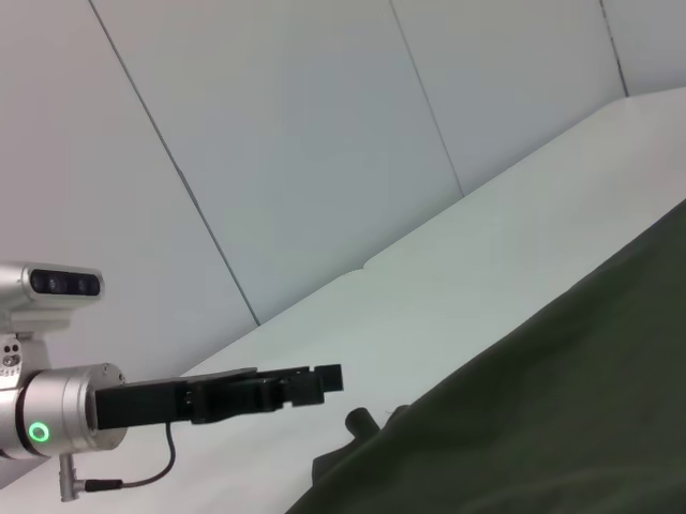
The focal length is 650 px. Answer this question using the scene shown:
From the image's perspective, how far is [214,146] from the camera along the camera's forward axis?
832 mm

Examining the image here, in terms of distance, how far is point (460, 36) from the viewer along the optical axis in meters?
1.00

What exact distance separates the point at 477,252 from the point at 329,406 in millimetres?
292

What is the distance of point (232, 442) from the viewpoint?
0.58m

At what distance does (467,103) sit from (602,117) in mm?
241

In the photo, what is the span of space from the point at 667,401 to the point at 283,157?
0.60 meters

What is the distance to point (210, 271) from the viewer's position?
84.1 centimetres

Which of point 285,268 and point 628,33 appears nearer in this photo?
point 285,268

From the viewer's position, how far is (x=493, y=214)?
2.843 ft

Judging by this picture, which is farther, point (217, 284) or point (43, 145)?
point (217, 284)

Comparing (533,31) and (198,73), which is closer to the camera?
(198,73)

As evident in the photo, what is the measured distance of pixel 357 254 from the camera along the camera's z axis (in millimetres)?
949

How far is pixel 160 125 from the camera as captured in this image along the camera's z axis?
2.610 feet

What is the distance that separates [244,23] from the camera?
2.738 ft

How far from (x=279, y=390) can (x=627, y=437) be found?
0.675ft

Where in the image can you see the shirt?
(557, 407)

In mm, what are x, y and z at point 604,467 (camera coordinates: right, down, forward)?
(141, 115, 363)

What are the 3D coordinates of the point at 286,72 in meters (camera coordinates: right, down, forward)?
(-0.083, -0.251, 0.871)
